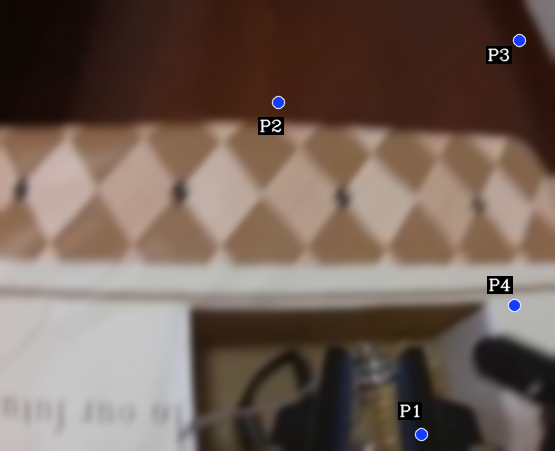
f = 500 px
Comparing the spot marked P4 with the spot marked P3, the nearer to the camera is the spot marked P4.
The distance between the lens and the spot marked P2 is 39 inches.
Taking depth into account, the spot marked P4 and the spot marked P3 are 46 inches apart.
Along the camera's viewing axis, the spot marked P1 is 3 inches out.
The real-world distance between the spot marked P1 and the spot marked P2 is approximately 38 inches.
